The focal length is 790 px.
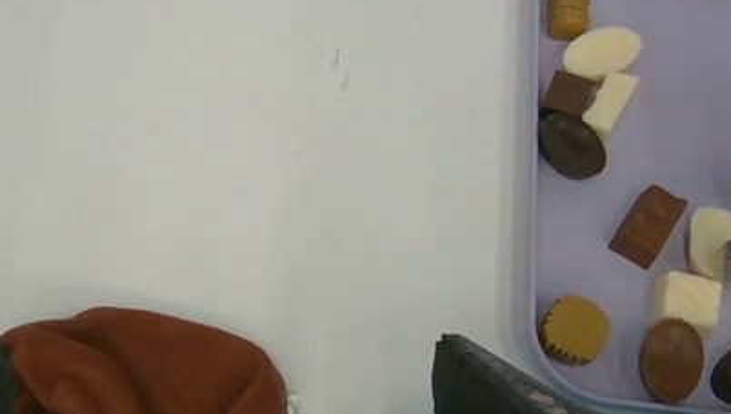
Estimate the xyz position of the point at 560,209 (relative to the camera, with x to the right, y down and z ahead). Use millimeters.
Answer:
(93, 2, 409)

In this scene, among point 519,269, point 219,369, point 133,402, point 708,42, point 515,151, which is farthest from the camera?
point 708,42

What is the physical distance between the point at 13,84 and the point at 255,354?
219 mm

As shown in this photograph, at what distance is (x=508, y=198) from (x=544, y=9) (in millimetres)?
117

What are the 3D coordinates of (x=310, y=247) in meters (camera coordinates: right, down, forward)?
(-0.029, 0.021, 0.397)

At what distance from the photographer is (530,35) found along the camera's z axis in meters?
0.454

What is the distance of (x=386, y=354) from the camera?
375 millimetres

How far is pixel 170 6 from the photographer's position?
458 millimetres

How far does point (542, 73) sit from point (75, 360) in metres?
0.281

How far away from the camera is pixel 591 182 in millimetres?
415

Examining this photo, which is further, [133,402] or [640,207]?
[640,207]

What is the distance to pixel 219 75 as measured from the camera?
0.438m

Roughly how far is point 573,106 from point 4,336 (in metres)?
0.298

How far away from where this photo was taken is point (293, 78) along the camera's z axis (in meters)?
0.438

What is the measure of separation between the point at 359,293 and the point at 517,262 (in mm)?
78

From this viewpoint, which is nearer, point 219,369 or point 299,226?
point 219,369

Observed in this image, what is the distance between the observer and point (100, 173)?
410 millimetres

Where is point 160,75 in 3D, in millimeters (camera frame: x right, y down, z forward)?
(-116, -75, 437)

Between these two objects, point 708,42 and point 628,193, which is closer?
point 628,193

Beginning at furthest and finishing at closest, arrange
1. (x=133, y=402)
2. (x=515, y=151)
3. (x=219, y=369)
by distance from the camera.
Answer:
(x=515, y=151) → (x=219, y=369) → (x=133, y=402)

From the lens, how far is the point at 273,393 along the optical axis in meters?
0.351

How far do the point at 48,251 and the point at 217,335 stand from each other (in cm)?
10.6

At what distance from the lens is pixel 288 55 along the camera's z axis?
1.459 ft
